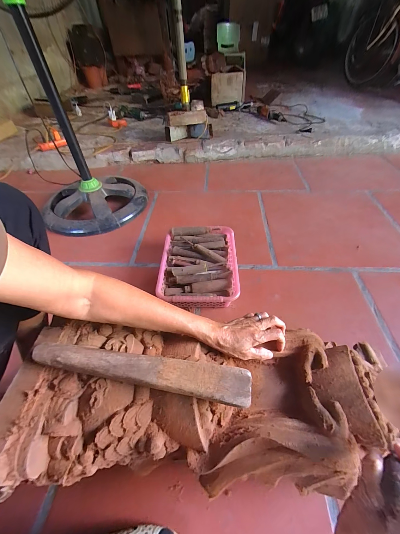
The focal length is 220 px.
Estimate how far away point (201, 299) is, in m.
0.682
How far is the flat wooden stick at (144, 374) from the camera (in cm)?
34.0
